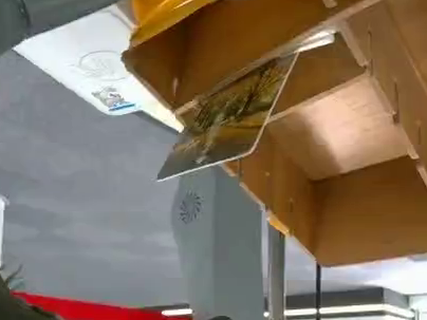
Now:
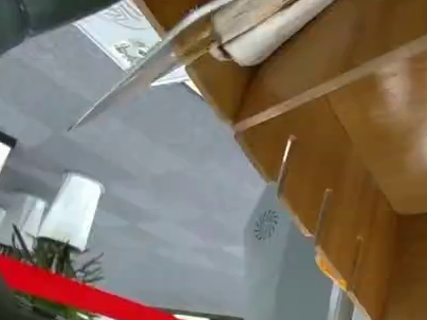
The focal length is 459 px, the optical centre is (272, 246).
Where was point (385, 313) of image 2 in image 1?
[316, 245]
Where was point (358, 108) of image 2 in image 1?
[277, 119]
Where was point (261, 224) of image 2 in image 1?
[186, 207]
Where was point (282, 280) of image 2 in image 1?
[217, 255]
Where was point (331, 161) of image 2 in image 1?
[266, 154]
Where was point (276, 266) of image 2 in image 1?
[208, 243]
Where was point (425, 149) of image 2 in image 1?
[322, 139]
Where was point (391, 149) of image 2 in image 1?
[301, 141]
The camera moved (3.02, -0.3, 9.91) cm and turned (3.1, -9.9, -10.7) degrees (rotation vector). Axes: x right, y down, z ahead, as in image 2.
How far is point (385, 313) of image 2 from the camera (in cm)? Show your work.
Match in image 1: (316, 245)
Lens distortion: small
Corrected for the turn = (316, 245) rotated by (-3.1, 9.9, 10.7) degrees = (395, 286)
Parallax in y = 286 - 313 = -27 px
Pixels from centre = 286 - 246 = 40 px
Depth = (focal length · move down - pixels from centre · move ahead) / parallax = (459 · (-0.3) - 40 · 9.91) / (-27) = (-137.7 - 396.4) / (-27) = -534.1 / (-27) = 19.8 cm
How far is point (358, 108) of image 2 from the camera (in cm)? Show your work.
Match in image 1: (277, 119)
Lens distortion: small
Corrected for the turn = (277, 119) rotated by (-3.1, 9.9, 10.7) degrees = (378, 153)
Parallax in y = 153 - 108 = 45 px
Pixels from centre = 153 - 246 = -93 px
Depth = (focal length · move down - pixels from centre · move ahead) / parallax = (459 · (-0.3) - (-93) · 9.91) / 45 = (-137.7 - (-921.63)) / 45 = 783.93 / 45 = 17.4 cm
